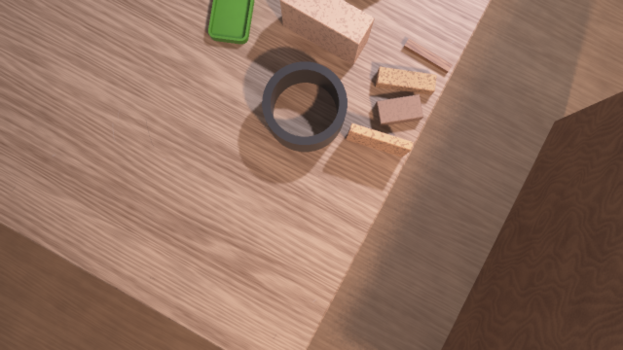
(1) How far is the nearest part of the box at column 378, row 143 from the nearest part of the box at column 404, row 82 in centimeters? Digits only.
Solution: 6
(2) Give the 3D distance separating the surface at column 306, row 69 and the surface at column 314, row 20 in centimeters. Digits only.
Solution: 5
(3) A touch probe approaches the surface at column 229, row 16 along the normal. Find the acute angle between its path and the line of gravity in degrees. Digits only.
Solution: 0
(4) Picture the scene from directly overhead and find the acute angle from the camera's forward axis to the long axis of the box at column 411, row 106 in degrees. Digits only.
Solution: 79
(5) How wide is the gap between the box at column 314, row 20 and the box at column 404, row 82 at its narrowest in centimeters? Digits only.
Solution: 3
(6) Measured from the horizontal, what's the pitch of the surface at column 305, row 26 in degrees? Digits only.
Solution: 90
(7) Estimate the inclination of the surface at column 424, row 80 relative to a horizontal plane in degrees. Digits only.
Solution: 0
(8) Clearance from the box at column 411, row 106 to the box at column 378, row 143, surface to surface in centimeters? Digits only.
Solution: 2
